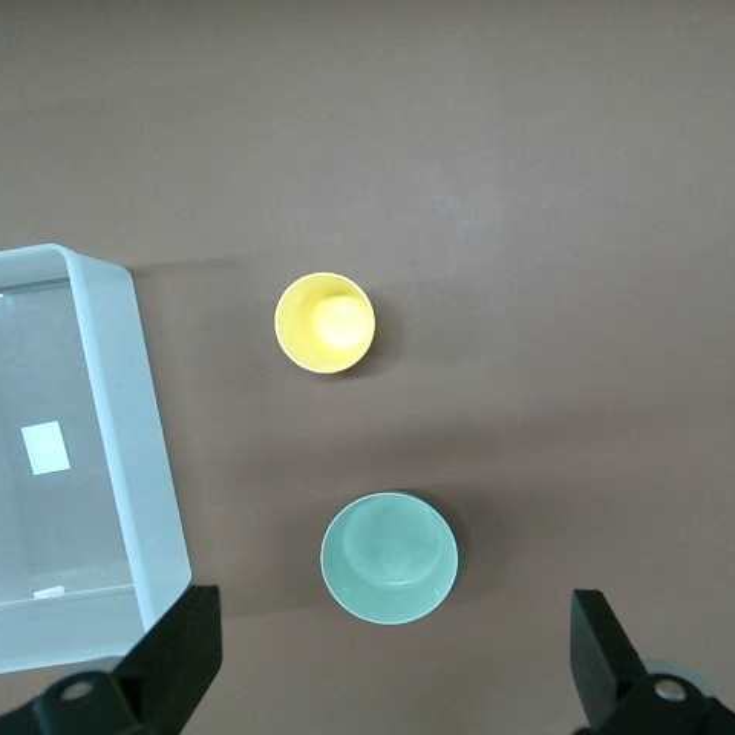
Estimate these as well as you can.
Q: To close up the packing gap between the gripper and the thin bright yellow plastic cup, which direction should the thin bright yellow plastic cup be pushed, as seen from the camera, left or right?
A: right
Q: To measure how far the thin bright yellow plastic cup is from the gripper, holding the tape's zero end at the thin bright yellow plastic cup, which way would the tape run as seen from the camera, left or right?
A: right
